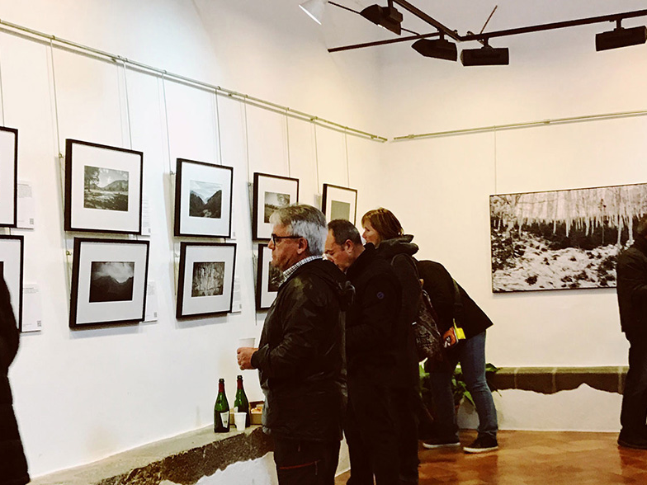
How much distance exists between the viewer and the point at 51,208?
4.08 m

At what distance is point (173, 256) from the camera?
497 centimetres

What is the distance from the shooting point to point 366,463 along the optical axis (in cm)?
422

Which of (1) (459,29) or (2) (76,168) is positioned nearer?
(2) (76,168)

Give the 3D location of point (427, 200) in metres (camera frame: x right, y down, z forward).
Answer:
(1.03, -0.41, 8.09)

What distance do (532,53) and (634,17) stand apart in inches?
36.4

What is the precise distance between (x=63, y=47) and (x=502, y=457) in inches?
169

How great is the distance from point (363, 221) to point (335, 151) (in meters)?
2.25

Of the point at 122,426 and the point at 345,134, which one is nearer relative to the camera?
the point at 122,426

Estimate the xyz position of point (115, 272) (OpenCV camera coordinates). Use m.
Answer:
(-1.13, 0.16, 4.43)

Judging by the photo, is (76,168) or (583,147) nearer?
(76,168)

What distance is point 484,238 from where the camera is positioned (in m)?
7.84

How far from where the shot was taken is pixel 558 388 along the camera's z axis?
23.8 ft

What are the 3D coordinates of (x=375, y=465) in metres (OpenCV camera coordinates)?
(0.26, 1.12, 4.08)

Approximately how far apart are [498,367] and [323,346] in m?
4.81

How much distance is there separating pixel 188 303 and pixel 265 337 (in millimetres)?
1810

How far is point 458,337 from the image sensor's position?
6.14 m

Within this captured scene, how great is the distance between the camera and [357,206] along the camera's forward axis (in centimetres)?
761

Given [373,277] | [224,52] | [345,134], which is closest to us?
[373,277]

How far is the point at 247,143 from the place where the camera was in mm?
5807

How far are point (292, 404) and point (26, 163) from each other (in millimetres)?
1837

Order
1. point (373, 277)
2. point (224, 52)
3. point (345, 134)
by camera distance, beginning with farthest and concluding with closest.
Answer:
point (345, 134) > point (224, 52) > point (373, 277)

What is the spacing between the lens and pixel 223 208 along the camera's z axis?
211 inches
